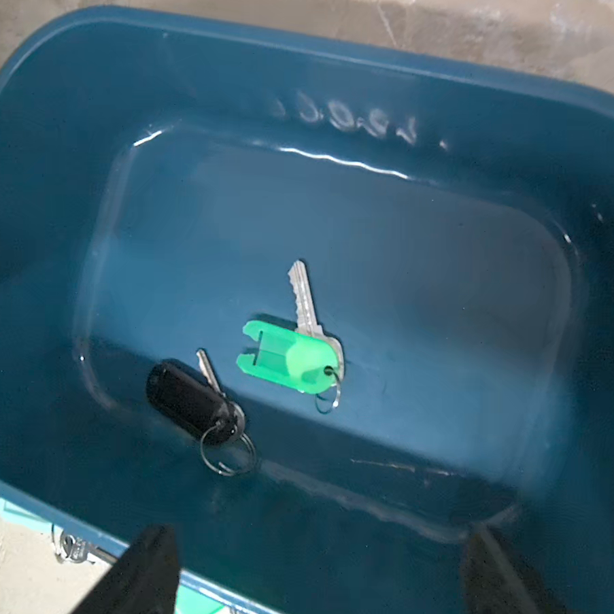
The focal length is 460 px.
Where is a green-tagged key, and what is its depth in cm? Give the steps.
Location: (294, 360)
Edge pixels: (256, 348), (339, 374)
Apparent size = √((339 − 256)² + (374 − 348)²) = 87 px
Real size ≈ 3.8 cm
Distance from the camera = focal length × real size ÷ apparent size = 460 × 3.8 ÷ 87 = 20.1 cm
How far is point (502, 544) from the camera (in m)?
0.085
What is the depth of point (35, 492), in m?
0.166
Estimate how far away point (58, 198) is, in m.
0.203
